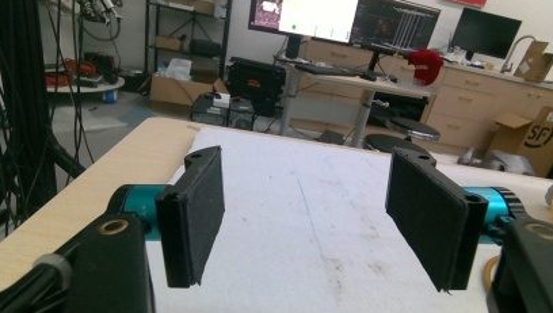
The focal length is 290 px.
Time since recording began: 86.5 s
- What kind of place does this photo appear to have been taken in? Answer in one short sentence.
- It looks like a cluttered lab or workshop with desks and computer monitors.
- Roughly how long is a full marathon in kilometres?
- About 42.2 km
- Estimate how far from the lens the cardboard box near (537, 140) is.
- 270 centimeters
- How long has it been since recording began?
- 86.5 seconds
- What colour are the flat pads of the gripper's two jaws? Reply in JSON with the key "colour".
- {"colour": "black"}
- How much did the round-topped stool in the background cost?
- Can't tell from the photo.
